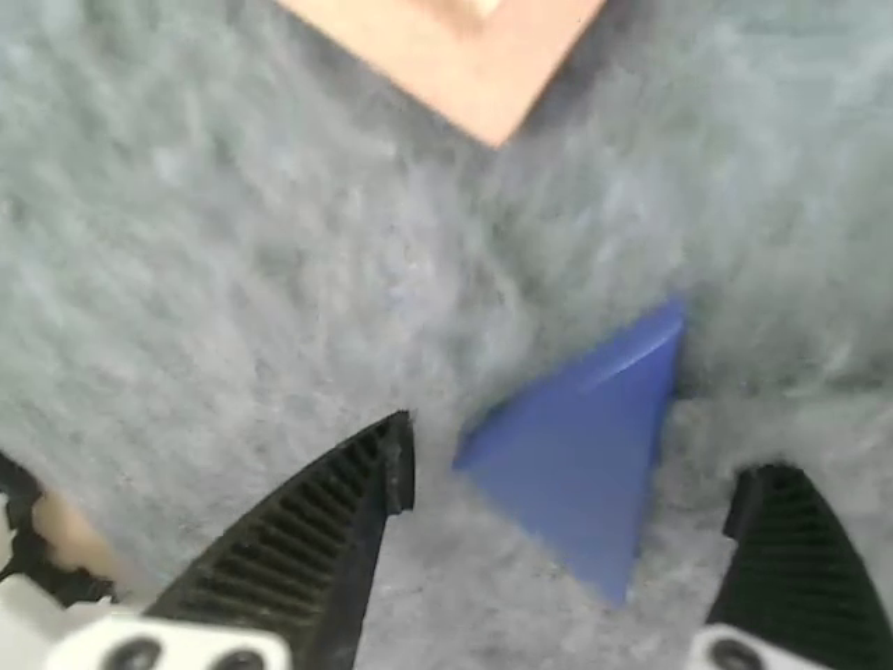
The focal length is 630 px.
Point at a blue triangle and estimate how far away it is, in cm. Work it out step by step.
Pixel: (588, 432)
Edges: (488, 414), (657, 455)
Size in the image = sqrt((657 - 488)**2 + (455 - 414)**2) = 174 px
Real size ~ 3.2 cm
Depth = focal length * real size / size in the image = 630 * 3.2 / 174 = 11.6 cm
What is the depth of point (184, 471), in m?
0.15
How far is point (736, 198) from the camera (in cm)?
9.5
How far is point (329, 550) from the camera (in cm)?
9.1
